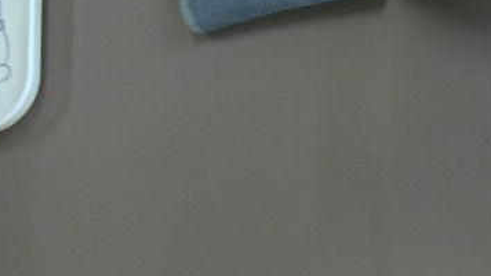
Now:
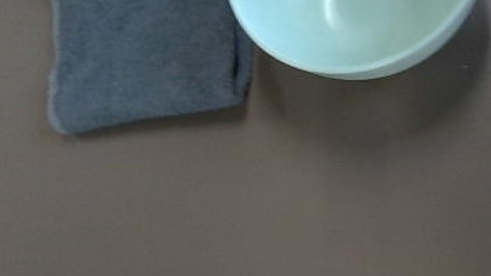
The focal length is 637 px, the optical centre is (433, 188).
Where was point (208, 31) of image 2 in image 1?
out of view
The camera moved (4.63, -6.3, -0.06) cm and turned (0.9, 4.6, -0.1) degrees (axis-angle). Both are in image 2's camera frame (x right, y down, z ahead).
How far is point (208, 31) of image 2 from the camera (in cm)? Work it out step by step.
Match in image 1: out of view, so can't triangulate
Estimated depth: about 38.0 cm
